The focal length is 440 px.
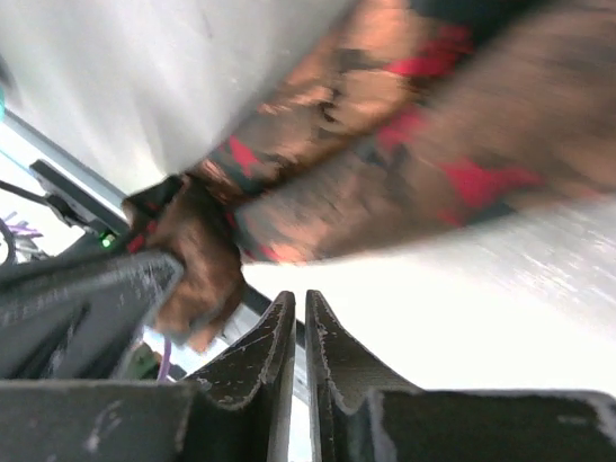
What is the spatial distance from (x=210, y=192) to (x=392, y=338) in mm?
105

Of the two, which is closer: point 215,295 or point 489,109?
point 489,109

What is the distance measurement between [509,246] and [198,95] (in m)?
0.112

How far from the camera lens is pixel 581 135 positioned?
7.1 centimetres

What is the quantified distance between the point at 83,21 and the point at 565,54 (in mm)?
167

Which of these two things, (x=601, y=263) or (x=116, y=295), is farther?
(x=116, y=295)

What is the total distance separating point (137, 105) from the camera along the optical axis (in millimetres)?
188

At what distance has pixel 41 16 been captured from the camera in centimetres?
18.3

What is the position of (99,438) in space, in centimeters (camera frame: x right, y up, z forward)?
(-1.5, -1.5, 3.1)

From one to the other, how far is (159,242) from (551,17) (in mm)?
134

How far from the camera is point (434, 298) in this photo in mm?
158

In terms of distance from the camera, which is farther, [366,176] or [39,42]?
[39,42]

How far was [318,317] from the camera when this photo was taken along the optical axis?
114 mm

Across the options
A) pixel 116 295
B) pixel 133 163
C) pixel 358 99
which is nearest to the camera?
pixel 358 99

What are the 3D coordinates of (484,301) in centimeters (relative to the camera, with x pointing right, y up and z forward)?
(5.7, -2.3, 14.0)

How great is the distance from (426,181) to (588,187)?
1.25 inches

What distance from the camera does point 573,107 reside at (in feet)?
0.229

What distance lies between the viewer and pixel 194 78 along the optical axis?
0.149 meters

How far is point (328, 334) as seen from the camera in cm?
10.2

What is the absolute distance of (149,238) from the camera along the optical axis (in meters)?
0.160

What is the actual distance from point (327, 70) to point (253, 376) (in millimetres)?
69

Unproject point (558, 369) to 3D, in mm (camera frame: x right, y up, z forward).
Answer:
(82, -45, 143)

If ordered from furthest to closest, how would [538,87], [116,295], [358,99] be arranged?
[116,295] → [358,99] → [538,87]
